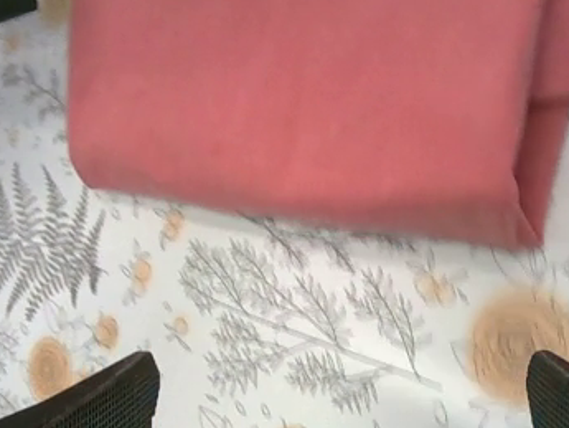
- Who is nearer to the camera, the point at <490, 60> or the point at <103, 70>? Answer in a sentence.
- Checking the point at <490, 60> against the point at <103, 70>, the one with less depth is the point at <490, 60>.
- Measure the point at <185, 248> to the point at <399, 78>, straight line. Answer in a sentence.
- The vector from the point at <185, 248> to the point at <399, 78> has a length of 15.7cm.
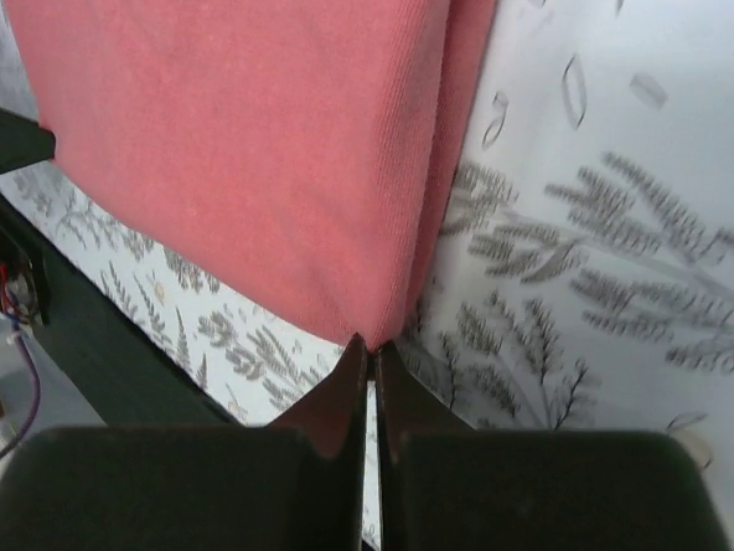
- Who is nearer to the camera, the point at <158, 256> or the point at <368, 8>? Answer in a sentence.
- Checking the point at <158, 256> against the point at <368, 8>, the one with less depth is the point at <368, 8>.
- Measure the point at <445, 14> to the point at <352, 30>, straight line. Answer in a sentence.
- The vector from the point at <445, 14> to the point at <352, 30> has a length of 2.3cm.
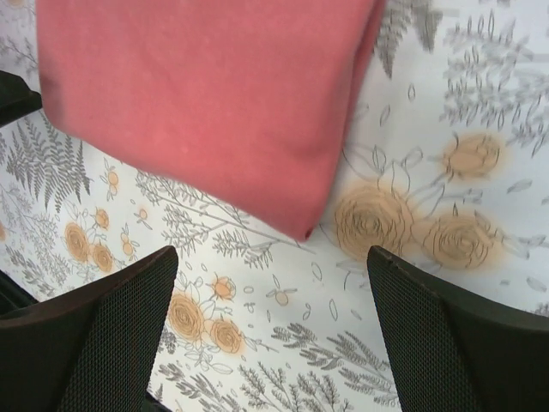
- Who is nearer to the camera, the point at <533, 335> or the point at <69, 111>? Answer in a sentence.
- Checking the point at <533, 335> against the point at <69, 111>, the one with less depth is the point at <533, 335>.
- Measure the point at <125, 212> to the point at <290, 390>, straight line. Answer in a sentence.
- The vector from the point at <125, 212> to the point at <290, 390> has a length of 18.8cm.
